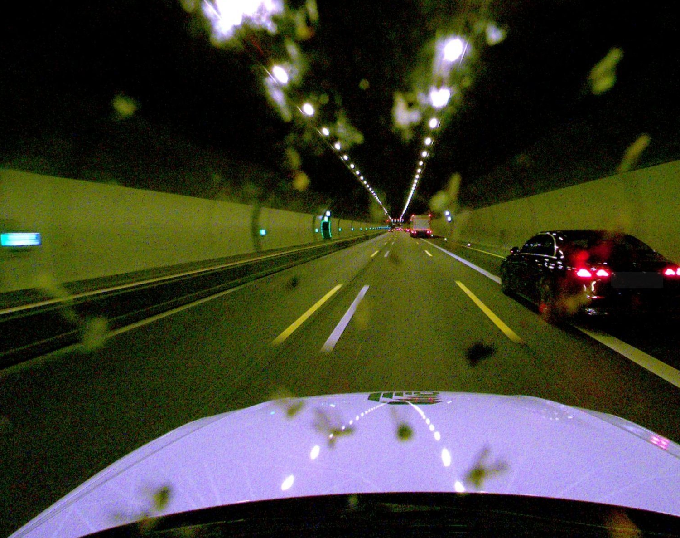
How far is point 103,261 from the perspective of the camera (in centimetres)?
1574

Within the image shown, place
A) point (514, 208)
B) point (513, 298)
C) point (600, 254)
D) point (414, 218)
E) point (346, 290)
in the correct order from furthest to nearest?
point (414, 218), point (514, 208), point (346, 290), point (513, 298), point (600, 254)

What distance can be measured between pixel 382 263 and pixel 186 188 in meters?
9.44

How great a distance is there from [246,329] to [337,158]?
31087mm

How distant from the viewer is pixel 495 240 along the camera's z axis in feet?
101

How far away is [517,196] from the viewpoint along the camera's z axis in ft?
75.6

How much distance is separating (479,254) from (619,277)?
2063 centimetres

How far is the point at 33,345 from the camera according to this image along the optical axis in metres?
6.30

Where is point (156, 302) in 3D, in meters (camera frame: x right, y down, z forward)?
(-3.38, 0.58, 8.94)

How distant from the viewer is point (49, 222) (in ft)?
45.0

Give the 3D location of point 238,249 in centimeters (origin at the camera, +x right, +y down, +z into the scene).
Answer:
(-580, -122, 2734)

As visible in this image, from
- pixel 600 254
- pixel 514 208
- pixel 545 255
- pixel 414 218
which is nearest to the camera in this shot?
pixel 600 254

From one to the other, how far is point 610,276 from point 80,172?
48.7ft

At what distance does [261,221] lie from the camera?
105 ft

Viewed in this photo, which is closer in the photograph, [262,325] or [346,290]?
[262,325]

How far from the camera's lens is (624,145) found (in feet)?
35.8

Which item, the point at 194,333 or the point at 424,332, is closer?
the point at 424,332

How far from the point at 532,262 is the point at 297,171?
89.7ft

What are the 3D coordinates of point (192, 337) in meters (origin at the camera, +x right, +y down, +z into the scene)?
(-1.96, 0.90, 6.48)

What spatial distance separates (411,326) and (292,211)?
34.1 m

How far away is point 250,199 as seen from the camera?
28.8m

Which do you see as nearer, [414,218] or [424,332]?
[424,332]

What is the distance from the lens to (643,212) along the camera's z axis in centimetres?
1118
